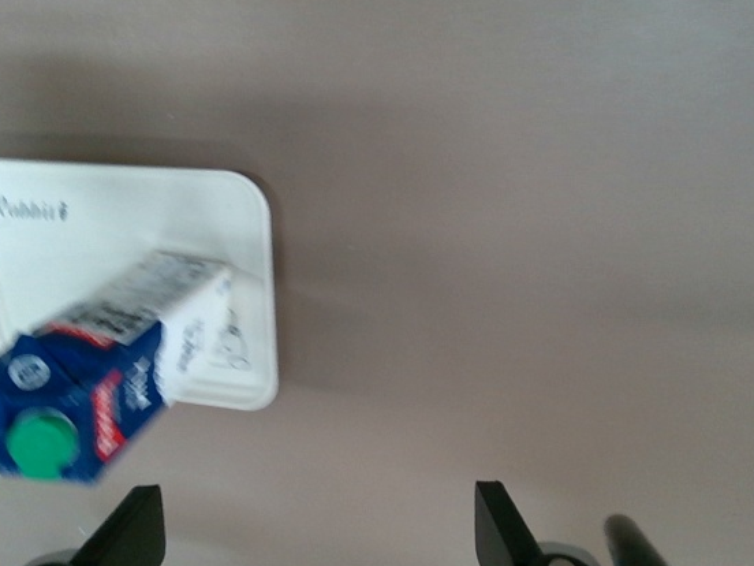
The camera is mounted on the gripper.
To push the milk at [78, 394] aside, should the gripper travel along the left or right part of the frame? left
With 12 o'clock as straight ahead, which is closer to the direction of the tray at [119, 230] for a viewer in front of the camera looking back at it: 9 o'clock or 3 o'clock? 3 o'clock
